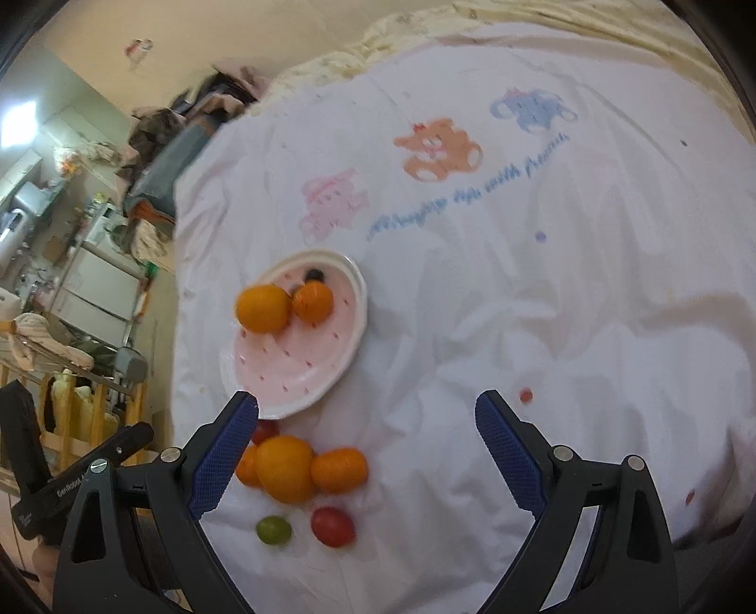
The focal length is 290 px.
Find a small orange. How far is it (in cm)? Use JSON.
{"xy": [312, 302], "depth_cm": 29.1}
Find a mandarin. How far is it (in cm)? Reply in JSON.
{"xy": [339, 469], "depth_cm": 19.6}
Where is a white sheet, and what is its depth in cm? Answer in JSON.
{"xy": [520, 307], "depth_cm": 21.0}
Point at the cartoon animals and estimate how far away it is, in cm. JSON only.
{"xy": [438, 149], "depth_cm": 32.9}
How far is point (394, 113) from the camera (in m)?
0.412
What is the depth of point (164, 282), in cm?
188.8
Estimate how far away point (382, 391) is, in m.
0.236
